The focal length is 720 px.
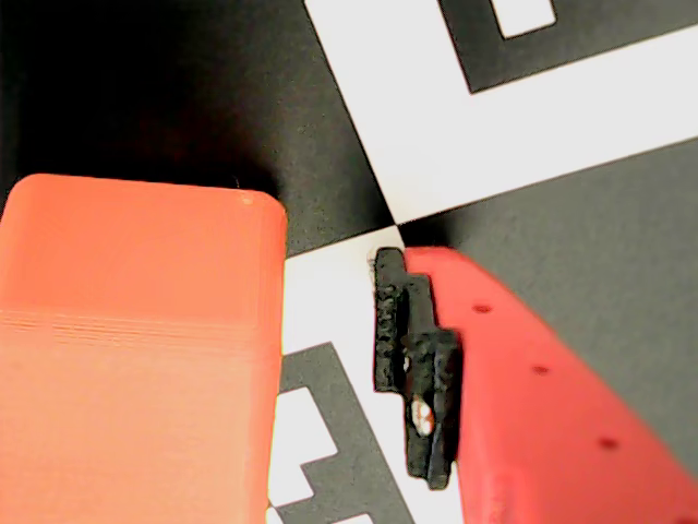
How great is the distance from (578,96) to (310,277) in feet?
0.195

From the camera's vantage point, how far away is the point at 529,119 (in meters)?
0.124

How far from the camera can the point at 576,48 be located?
0.118m

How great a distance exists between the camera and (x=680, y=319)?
0.483ft

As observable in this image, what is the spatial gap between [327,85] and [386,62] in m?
0.011

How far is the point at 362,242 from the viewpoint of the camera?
134mm

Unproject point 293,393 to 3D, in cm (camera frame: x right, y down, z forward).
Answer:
(-1.7, 2.9, 15.1)

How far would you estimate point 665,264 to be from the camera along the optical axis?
141 mm

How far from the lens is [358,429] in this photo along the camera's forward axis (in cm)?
15.6

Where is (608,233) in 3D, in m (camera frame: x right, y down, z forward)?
(0.045, -0.005, 0.136)

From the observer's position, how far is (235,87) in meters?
0.120

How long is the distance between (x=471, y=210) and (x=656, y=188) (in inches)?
1.39

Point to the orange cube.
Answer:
(137, 348)

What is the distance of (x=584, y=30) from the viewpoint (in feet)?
0.382
